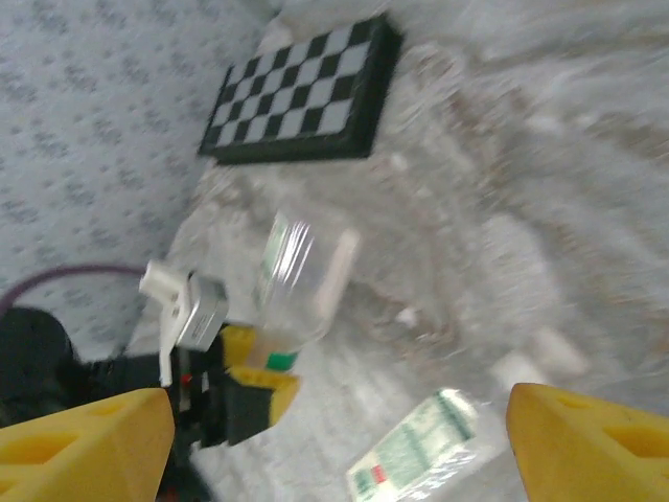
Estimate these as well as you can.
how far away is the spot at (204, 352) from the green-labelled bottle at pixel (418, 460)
approximately 17.8 centimeters
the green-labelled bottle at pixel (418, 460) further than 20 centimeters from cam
yes
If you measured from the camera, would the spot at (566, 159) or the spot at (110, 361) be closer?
the spot at (110, 361)
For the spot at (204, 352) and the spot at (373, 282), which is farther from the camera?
the spot at (373, 282)
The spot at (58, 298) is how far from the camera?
approximately 70.1 centimeters
